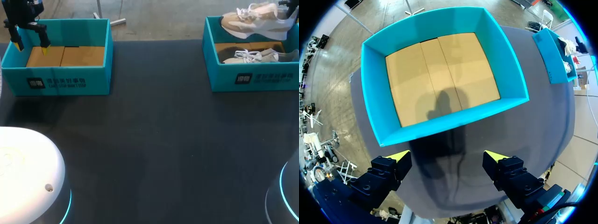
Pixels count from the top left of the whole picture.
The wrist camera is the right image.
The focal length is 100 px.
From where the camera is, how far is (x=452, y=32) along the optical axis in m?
0.28

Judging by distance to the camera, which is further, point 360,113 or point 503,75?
point 360,113

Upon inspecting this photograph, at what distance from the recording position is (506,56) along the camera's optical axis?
20.6cm

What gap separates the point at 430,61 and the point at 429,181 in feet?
1.51

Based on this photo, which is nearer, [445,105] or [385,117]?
[385,117]

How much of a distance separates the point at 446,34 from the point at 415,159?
47.4 cm

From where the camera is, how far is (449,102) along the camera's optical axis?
0.32 metres

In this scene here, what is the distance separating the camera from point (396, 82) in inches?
11.93

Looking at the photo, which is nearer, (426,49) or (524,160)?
(426,49)

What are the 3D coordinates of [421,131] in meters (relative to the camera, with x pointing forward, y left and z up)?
(0.199, 0.056, -0.040)

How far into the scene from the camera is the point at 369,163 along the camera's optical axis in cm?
33.3

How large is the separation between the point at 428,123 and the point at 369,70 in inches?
8.83

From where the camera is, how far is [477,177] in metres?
0.35

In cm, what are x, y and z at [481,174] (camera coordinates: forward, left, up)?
(35.2, -14.1, -26.4)

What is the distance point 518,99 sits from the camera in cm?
20.4

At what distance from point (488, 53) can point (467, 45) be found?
0.265 feet

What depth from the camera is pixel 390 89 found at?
0.999ft
